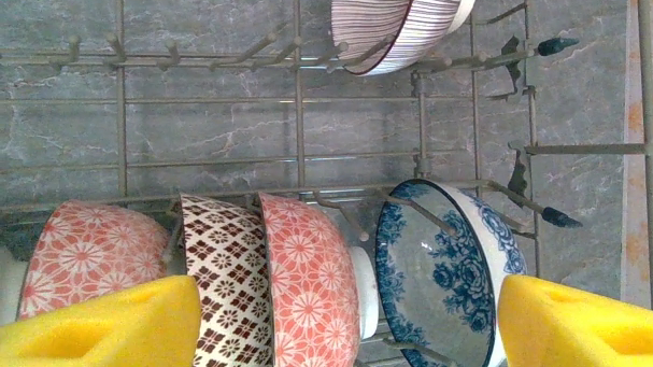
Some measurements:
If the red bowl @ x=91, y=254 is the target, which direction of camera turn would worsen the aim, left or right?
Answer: right
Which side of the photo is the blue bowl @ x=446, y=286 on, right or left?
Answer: right
